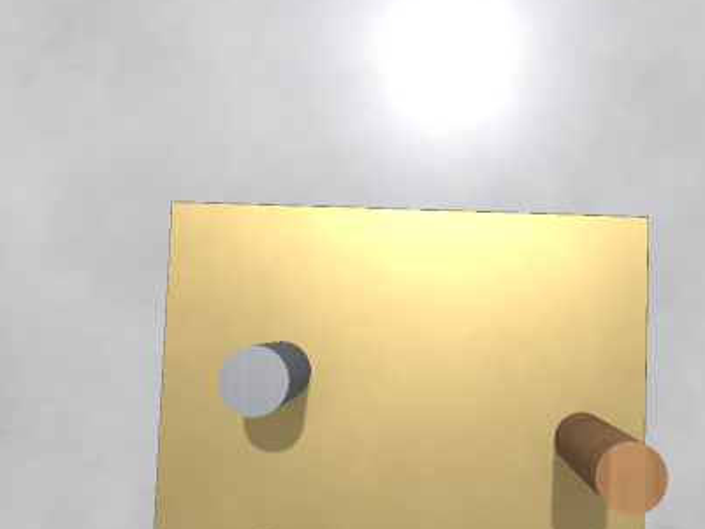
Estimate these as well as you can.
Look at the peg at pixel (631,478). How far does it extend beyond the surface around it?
4.6 centimetres.
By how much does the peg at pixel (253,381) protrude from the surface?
3.1 centimetres.
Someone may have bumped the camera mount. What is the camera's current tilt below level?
82°.
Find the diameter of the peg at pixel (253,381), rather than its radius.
1.7 centimetres.
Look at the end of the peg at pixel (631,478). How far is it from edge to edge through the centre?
1.6 centimetres.
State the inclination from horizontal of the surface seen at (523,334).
0°.
